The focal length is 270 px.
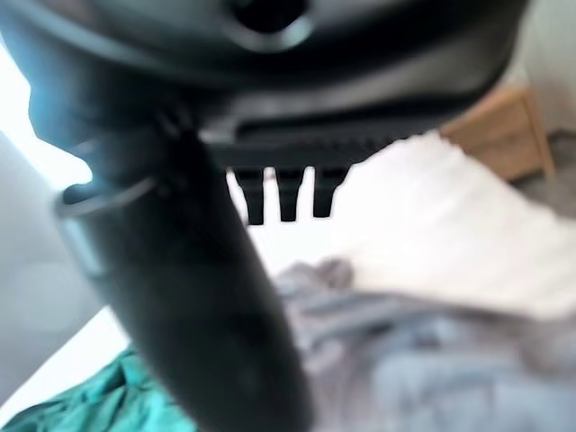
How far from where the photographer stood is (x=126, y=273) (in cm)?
6.9

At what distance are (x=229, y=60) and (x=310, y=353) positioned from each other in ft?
0.671

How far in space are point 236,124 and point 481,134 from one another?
1527 mm

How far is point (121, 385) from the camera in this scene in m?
0.384

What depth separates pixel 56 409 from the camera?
0.378 m

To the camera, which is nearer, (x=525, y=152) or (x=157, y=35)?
(x=157, y=35)

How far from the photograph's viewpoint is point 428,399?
0.465 ft

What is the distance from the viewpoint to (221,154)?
83 millimetres

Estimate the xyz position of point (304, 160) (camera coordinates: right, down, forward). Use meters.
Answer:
(0.006, -0.021, 0.088)

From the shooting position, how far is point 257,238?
62.9 cm

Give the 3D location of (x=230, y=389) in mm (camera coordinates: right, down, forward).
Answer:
(-16, 47, 78)

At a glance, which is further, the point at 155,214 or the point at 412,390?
the point at 412,390

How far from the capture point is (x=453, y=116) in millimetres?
65

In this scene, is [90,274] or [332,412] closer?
[90,274]

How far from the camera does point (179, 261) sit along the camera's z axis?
0.233 feet

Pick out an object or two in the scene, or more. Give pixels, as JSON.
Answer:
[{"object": "wooden nightstand", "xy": [499, 131]}, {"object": "grey cloth", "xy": [431, 361]}]

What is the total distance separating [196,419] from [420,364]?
130 mm
